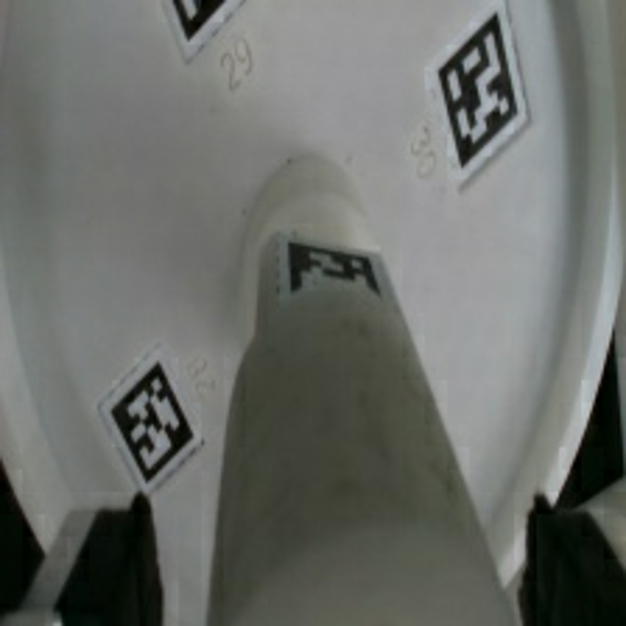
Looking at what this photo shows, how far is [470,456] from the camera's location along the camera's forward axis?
0.552 ft

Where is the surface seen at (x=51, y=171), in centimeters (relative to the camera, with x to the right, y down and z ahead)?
(-8.0, -2.3, 13.4)

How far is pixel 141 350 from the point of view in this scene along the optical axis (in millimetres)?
148

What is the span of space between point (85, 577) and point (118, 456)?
0.092 metres

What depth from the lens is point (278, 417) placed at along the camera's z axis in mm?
64

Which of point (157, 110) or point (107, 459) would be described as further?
point (107, 459)

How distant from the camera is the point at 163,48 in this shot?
129 mm

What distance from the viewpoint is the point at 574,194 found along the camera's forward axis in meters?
0.148

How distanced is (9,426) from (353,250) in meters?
0.113

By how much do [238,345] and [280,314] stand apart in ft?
0.239

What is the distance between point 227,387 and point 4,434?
0.068 m

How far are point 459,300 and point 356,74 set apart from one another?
0.057 m

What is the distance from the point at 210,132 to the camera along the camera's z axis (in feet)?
0.443

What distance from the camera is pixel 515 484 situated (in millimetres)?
169

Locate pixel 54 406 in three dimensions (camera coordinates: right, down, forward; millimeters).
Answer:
(-87, 19, 147)

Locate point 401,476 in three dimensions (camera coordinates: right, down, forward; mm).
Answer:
(10, 12, 54)

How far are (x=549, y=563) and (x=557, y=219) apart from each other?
93 mm

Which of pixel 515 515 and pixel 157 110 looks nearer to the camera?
pixel 157 110

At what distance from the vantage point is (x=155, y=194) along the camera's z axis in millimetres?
138

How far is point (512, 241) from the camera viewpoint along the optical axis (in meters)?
0.151
